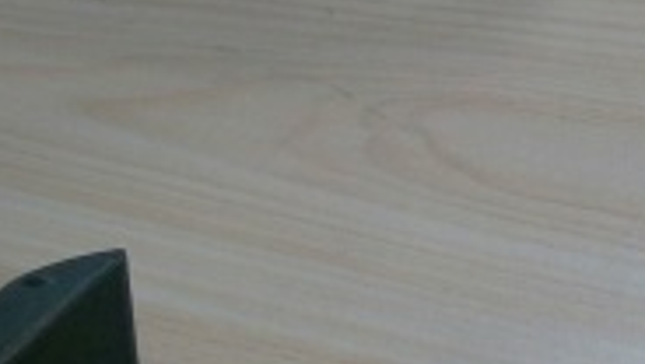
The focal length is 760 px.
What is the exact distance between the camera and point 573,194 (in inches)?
9.03

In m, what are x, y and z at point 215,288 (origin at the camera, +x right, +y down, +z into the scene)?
(-0.030, 0.031, 0.226)

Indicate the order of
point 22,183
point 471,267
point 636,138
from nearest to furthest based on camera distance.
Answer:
point 471,267 → point 636,138 → point 22,183

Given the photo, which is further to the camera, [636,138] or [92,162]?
[92,162]

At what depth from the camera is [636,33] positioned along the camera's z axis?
0.936 ft

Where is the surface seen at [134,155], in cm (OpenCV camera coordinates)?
(-6.4, -0.9, 28.0)

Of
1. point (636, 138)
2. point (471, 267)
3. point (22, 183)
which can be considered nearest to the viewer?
point (471, 267)

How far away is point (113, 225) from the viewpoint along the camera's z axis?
0.835 ft

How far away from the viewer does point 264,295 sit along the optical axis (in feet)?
0.72

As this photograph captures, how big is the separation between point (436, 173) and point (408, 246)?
33mm

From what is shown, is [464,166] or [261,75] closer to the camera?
[464,166]

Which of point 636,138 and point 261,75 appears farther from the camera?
point 261,75

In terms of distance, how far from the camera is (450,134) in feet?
0.85

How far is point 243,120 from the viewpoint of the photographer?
11.20 inches

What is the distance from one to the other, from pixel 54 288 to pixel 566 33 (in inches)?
9.96

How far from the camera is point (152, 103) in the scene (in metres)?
0.30

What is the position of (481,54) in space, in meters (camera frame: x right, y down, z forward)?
(0.062, -0.049, 0.291)

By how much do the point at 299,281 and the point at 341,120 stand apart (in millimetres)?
74

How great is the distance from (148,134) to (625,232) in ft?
0.56

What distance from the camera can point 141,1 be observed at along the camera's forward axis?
1.187 ft

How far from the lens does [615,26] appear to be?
0.956ft

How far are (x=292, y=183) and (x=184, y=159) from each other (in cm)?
4.3

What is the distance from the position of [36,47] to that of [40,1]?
0.04 meters
